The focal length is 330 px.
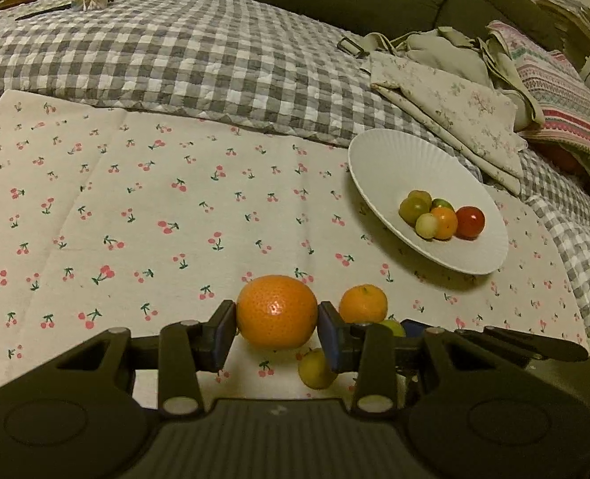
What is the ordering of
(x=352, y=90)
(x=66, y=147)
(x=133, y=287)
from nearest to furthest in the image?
1. (x=133, y=287)
2. (x=66, y=147)
3. (x=352, y=90)

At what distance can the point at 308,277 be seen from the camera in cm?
26.1

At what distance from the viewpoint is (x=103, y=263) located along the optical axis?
0.699ft

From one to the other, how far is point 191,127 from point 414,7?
715mm

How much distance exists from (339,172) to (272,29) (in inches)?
12.40

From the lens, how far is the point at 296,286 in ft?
0.487

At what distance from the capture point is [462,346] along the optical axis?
0.278 feet

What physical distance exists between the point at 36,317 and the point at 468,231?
1.310 feet

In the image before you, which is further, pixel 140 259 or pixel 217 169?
pixel 217 169

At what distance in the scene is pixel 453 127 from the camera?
427 mm

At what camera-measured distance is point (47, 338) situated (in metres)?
0.164

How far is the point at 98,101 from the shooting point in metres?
0.307

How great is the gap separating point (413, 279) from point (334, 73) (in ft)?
0.964

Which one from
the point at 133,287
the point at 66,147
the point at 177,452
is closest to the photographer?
the point at 177,452

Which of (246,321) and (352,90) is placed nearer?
(246,321)

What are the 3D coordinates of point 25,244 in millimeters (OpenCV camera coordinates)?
(-208, 6, 194)

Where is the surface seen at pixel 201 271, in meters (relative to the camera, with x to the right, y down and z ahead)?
(-0.068, 0.023, 0.236)

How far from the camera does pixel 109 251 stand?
0.220 m

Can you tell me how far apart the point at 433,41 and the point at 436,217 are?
560 mm

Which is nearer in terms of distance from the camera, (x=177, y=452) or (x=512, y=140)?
(x=177, y=452)

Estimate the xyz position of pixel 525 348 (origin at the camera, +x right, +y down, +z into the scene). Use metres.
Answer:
(0.155, 0.073, 0.173)

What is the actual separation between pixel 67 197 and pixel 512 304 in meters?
0.469

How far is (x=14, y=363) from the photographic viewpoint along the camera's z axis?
5.64 inches
